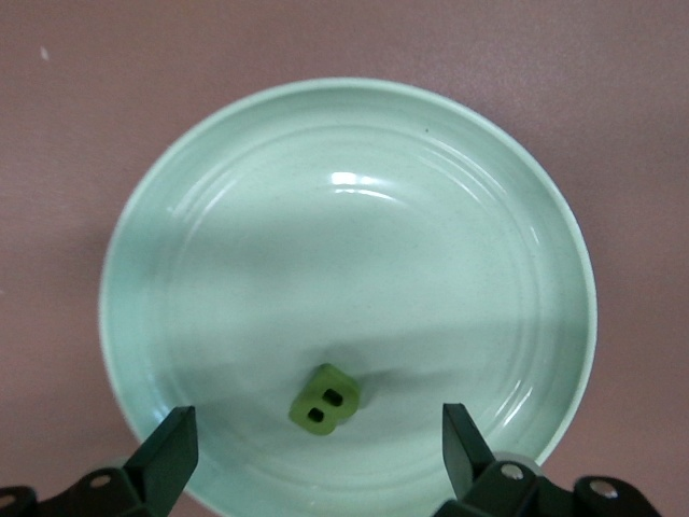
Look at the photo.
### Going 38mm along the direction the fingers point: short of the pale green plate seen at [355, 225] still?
No

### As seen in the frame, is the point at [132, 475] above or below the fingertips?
Below

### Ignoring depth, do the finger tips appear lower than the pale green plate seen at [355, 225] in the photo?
Yes

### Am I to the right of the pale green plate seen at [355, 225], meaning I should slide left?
No

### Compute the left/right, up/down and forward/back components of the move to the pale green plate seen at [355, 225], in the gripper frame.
15mm right, then 72mm up, then 23mm forward

